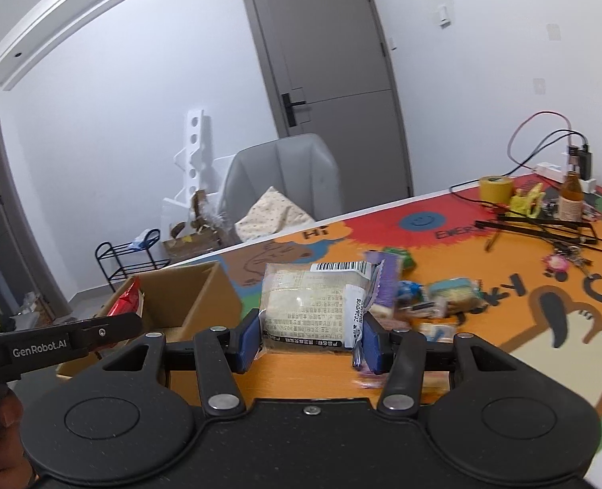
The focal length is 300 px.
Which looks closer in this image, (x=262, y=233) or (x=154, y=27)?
(x=262, y=233)

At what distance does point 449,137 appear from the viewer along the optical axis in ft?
4.470

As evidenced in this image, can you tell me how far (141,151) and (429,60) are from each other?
1.995 m

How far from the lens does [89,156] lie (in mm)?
1876

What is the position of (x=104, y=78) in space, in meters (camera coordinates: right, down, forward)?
(-1.514, -1.260, 1.643)

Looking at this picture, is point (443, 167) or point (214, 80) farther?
point (214, 80)

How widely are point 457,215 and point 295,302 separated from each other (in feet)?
1.687

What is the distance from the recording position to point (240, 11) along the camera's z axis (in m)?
1.569

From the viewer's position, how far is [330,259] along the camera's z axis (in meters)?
0.517

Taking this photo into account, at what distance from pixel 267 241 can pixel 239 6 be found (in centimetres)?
189.8

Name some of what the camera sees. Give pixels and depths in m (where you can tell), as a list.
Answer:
- table (502,300): 0.305 m
- soft clear-wrapped bun pack (314,306)

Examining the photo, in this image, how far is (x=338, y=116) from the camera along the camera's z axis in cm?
192.4

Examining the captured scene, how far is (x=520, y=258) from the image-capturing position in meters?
0.361

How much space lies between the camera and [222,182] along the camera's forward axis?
1972 millimetres

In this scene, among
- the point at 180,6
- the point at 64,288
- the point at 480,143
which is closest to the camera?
the point at 480,143

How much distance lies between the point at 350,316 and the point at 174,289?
331mm

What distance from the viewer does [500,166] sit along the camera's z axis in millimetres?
990

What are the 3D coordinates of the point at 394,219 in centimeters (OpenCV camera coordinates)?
(19.3, -5.1, 59.4)
